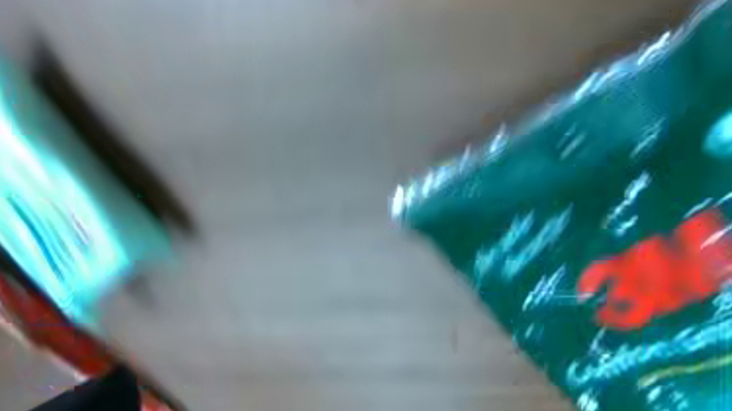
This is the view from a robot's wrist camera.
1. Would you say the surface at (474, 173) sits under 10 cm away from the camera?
no
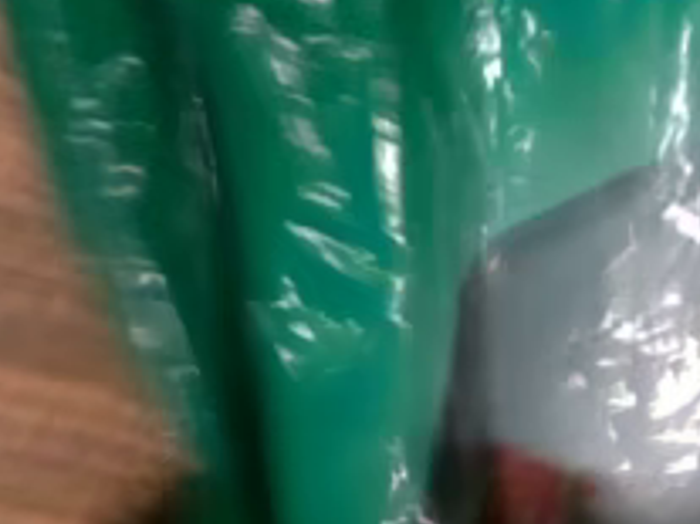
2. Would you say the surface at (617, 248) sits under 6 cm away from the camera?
no
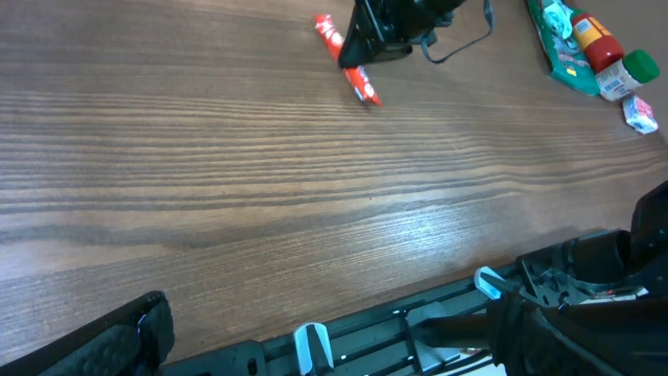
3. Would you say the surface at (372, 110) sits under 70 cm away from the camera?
yes
